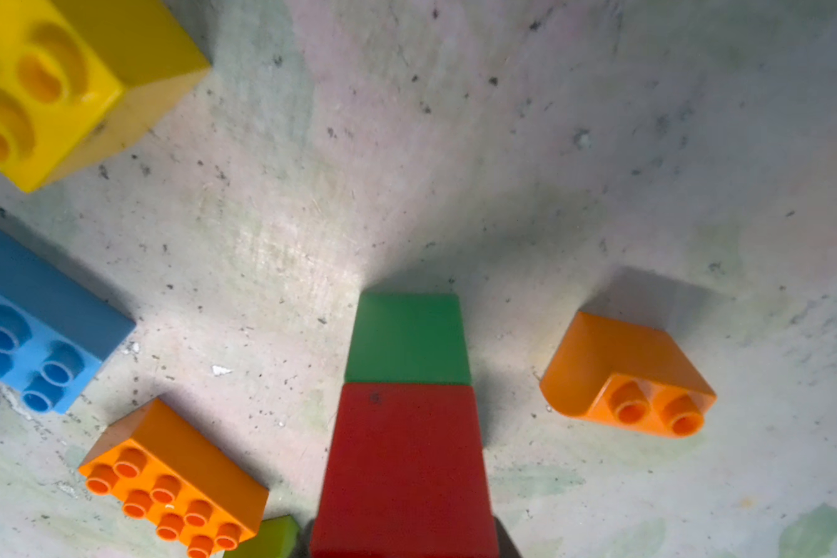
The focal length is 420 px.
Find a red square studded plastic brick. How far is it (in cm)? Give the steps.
Position in the image: (403, 464)
Opposite edges: (316, 519), (492, 519)
Size in pixels = 492 - 316 = 176 px
Physical size ≈ 3.2 cm
Depth = focal length * physical size / size in pixels = 420 * 3.2 / 176 = 7.6 cm
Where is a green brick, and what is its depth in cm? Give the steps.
Position in the image: (408, 340)
Opposite edges: (352, 337), (465, 339)
Size in pixels = sqrt((465 - 352)^2 + (339 - 337)^2) = 113 px
Physical size ≈ 3.1 cm
Depth = focal length * physical size / size in pixels = 420 * 3.1 / 113 = 11.5 cm
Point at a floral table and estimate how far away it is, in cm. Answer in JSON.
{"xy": [631, 99], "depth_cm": 10.7}
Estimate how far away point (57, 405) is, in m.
0.14
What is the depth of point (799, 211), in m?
0.12
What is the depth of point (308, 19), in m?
0.10
